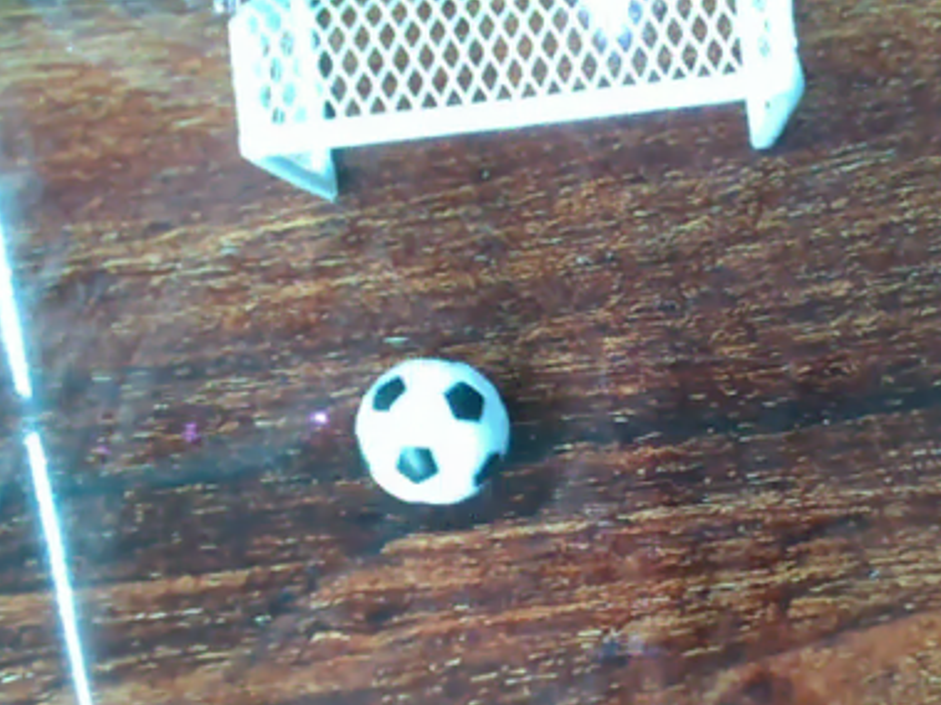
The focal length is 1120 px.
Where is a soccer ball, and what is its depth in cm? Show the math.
Position in the image: (433, 410)
Endpoints: (356, 433), (507, 433)
Span in the image = 507 − 356 = 151 px
True span ≈ 3.5 cm
Depth = focal length × true span ÷ span in the image = 1120 × 3.5 ÷ 151 = 26.0 cm
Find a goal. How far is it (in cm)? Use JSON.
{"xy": [361, 70], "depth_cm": 28.1}
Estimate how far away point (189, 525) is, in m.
0.29
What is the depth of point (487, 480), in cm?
28.9
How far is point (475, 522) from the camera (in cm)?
28.9
